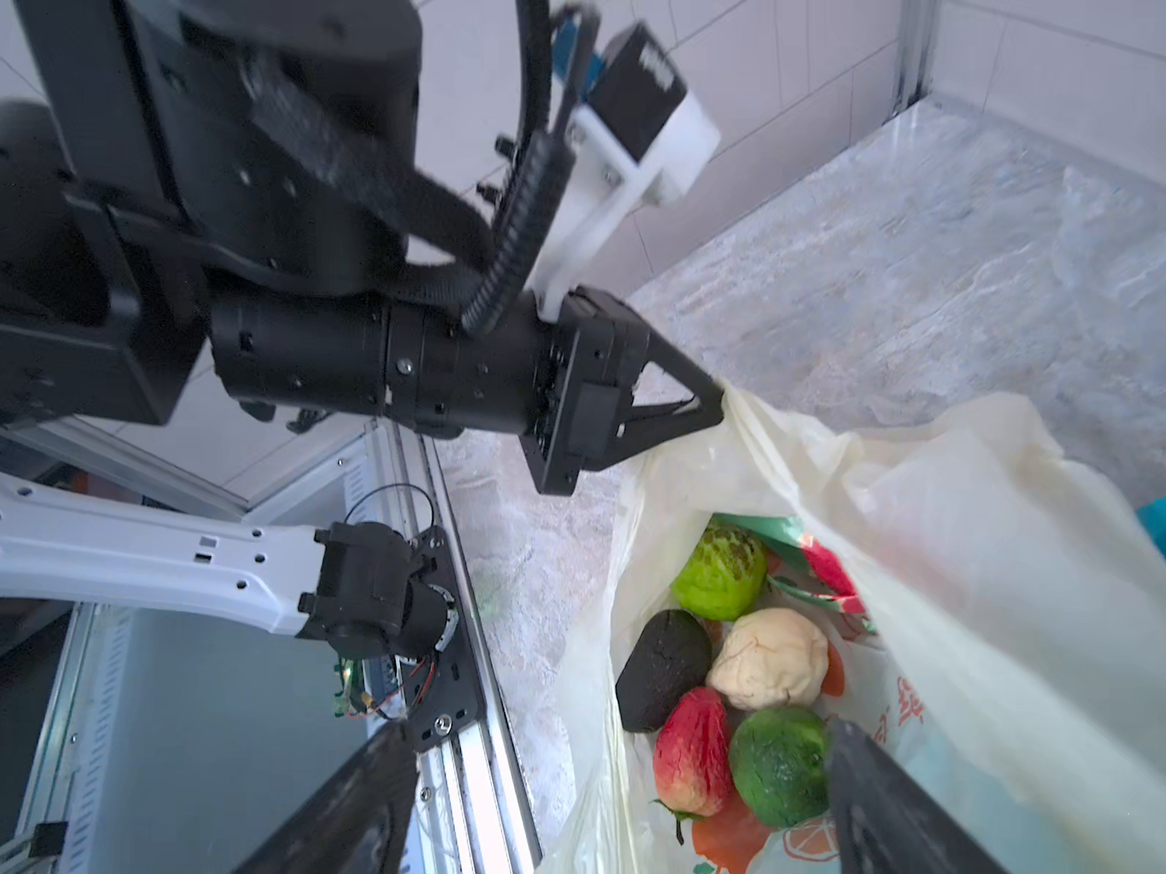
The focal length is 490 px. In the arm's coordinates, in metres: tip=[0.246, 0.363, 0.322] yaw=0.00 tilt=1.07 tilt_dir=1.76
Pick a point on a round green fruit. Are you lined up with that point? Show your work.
Round green fruit: pixel (718, 584)
Where the gripper would land if lowered straight down: (759, 778)
Error right in the picture ≈ -0.015 m
Error up in the picture ≈ 0.110 m
Picture right, in the arm's axes = (cos(yaw), sin(yaw)) = (cos(0.00), sin(0.00)) = (1.000, 0.000)
Picture up, in the arm's axes = (-sin(yaw), cos(yaw)) = (0.000, 1.000)
Move = error right × picture right + error up × picture up = -0.015 × (1.000, 0.000) + 0.110 × (0.000, 1.000) = (-0.015, 0.110) m
Target = tip + move = (0.246, 0.363) + (-0.015, 0.110) = (0.231, 0.473) m
Length of the move = √((-0.015)² + 0.110²) = 0.111 m
Lined up (within 0.02 m)? 0.111 ≥ 0.02, so no
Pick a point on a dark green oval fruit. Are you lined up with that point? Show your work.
Dark green oval fruit: pixel (669, 660)
Where the gripper would land if lowered straight down: (759, 778)
Error right in the picture ≈ -0.056 m
Error up in the picture ≈ 0.068 m
Picture right, in the arm's axes = (cos(yaw), sin(yaw)) = (cos(0.00), sin(0.00)) = (1.000, 0.000)
Picture up, in the arm's axes = (-sin(yaw), cos(yaw)) = (0.000, 1.000)
Move = error right × picture right + error up × picture up = -0.056 × (1.000, 0.000) + 0.068 × (0.000, 1.000) = (-0.056, 0.068) m
Target = tip + move = (0.246, 0.363) + (-0.056, 0.068) = (0.190, 0.431) m
Length of the move = √((-0.056)² + 0.068²) = 0.088 m
Lined up (within 0.02 m)? 0.088 ≥ 0.02, so no
